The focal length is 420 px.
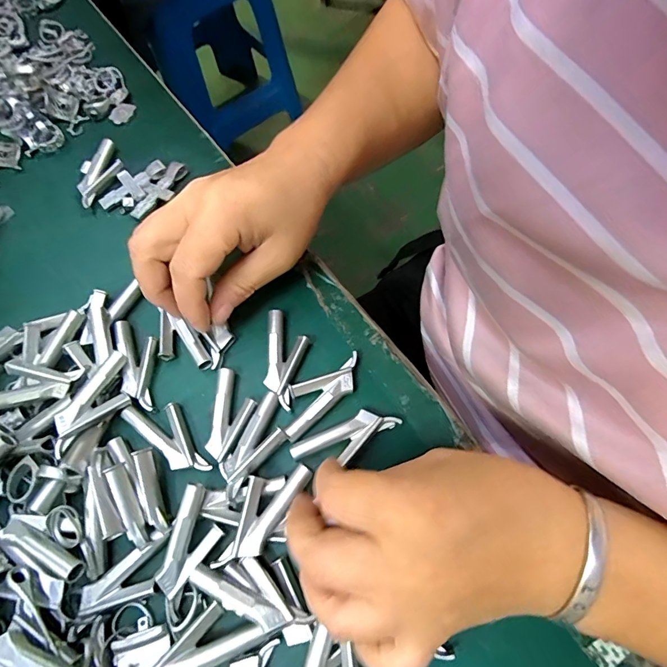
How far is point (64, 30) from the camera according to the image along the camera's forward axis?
39.4cm

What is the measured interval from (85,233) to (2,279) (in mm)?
66

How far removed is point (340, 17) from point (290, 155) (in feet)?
4.896

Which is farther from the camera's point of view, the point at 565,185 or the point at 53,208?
the point at 53,208

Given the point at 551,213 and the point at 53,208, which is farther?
the point at 53,208

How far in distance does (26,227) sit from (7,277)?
45 millimetres

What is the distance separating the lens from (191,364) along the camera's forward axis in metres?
0.270

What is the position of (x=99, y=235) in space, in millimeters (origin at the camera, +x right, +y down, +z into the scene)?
(-179, -75, 318)

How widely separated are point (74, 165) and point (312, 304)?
0.770ft

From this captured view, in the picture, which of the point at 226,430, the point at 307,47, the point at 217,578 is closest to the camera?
the point at 217,578

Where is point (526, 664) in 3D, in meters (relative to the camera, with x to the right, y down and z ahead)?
(0.096, 0.164, 0.206)

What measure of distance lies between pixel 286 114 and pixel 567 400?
1.117 m

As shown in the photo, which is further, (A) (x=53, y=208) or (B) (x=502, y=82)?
(A) (x=53, y=208)

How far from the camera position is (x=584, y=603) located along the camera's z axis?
0.159 meters

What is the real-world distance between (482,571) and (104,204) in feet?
1.115

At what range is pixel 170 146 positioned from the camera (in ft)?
1.117

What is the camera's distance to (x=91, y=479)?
226mm

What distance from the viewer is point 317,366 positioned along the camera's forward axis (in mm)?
264

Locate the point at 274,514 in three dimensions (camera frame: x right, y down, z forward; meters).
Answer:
(-0.031, 0.095, 0.219)

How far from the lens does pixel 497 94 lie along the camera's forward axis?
0.184 meters

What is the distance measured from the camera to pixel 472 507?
16.0 centimetres

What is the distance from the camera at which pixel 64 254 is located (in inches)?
12.31

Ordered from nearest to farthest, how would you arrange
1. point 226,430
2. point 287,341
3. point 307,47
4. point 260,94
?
point 226,430
point 287,341
point 260,94
point 307,47
